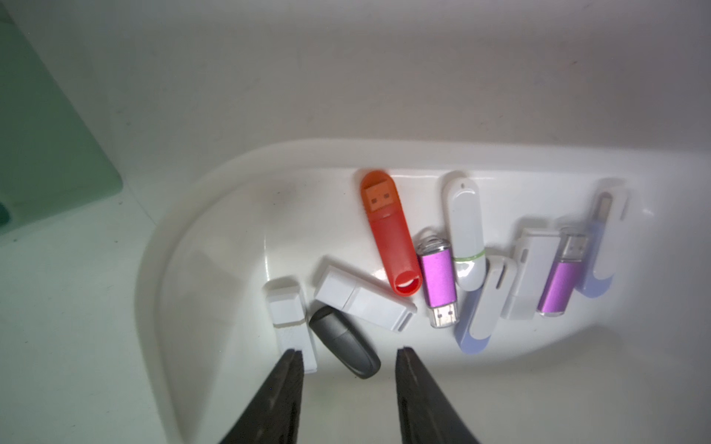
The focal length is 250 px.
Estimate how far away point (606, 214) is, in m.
0.129
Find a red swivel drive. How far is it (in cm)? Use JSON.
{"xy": [379, 191], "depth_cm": 11.5}
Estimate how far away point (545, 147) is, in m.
0.121
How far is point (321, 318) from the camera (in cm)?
13.7
